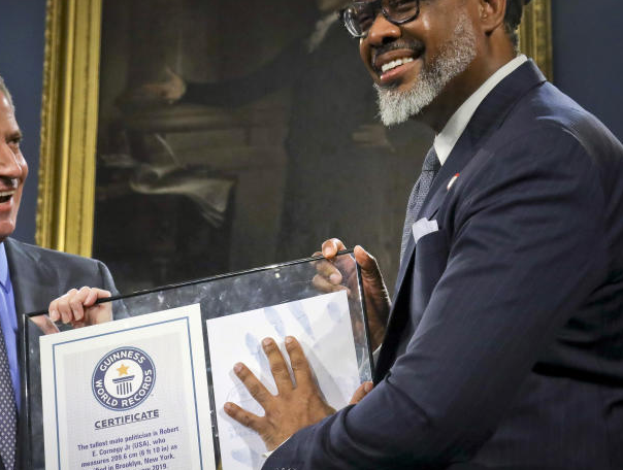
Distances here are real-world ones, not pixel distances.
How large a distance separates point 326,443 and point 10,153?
126 centimetres

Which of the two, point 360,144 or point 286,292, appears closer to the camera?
point 286,292

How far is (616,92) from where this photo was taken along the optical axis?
14.1ft

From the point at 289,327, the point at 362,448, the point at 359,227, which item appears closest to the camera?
the point at 362,448

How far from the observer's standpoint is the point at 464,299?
1620mm

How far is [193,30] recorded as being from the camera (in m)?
4.62

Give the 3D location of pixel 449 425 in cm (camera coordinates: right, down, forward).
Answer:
(21, 29, 159)

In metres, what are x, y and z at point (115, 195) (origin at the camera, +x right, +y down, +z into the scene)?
(-0.84, -0.17, 4.47)

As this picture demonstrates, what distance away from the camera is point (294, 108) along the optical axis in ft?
14.7

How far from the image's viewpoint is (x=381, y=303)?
236 cm

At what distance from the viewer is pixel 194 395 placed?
2067mm

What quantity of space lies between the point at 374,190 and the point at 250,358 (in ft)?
7.90

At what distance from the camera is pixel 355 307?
200 cm

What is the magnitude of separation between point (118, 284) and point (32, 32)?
1262 millimetres

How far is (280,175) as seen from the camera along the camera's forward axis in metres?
4.39

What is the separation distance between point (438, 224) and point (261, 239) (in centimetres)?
256

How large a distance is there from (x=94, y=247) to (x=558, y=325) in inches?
121

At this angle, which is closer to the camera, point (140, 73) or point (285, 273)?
point (285, 273)

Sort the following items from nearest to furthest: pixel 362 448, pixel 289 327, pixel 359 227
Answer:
pixel 362 448 → pixel 289 327 → pixel 359 227

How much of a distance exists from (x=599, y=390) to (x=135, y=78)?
330cm

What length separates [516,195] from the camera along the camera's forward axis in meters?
1.67

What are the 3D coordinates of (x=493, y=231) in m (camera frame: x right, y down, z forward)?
(0.28, -0.01, 1.66)

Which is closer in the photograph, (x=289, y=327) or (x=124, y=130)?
(x=289, y=327)
